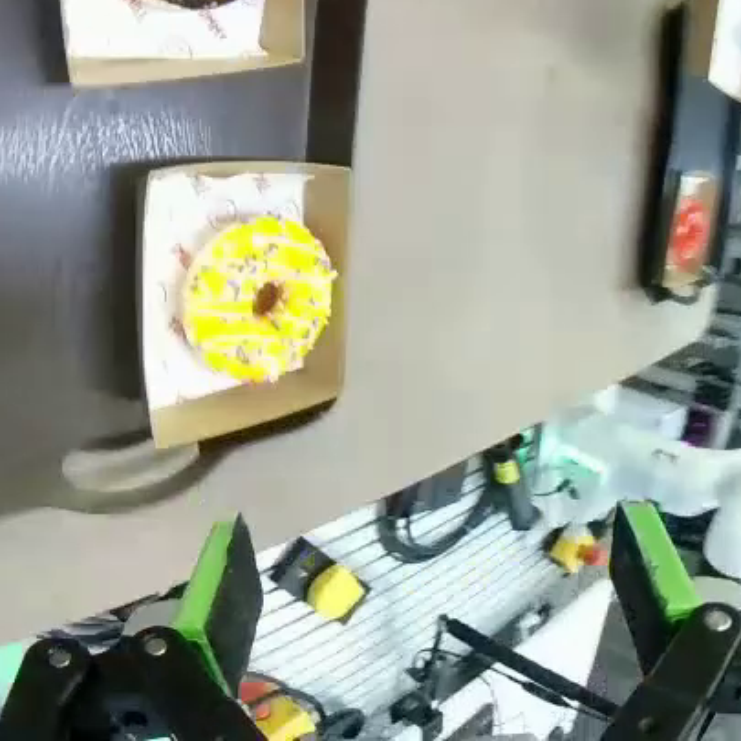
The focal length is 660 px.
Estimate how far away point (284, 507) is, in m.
0.452
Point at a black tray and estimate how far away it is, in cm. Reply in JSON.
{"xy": [11, 172], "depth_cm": 26.4}
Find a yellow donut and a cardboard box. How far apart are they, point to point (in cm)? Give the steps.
Yellow donut: pixel (260, 282), depth ≈ 35.4 cm
Cardboard box: pixel (244, 407), depth ≈ 37.4 cm
Difference across the image ≈ 7.4 cm
Depth difference = 37.4 - 35.4 = 2.0 cm
Total distance = sqrt(difference across the image^2 + depth difference^2) = sqrt(7.4^2 + 2.0^2) = 7.7 cm
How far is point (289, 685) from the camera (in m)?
0.685
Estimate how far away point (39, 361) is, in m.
0.295
